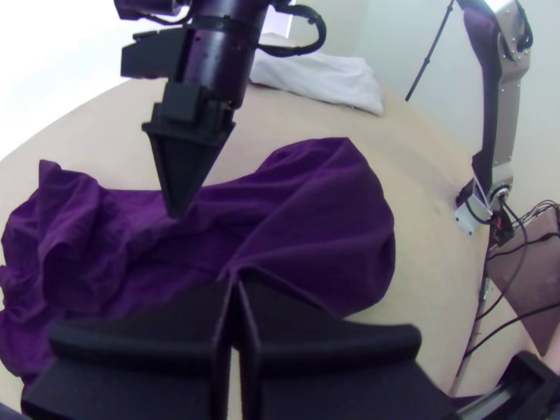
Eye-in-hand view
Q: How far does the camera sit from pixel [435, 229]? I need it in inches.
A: roughly 15.3 inches
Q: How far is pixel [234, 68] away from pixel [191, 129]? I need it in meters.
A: roughly 0.060 meters
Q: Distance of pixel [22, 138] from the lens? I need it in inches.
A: roughly 14.4 inches
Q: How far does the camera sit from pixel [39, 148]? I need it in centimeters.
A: roughly 30.4 centimeters
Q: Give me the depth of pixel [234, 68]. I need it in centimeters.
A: roughly 17.7 centimeters
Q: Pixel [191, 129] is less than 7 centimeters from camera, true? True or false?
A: false
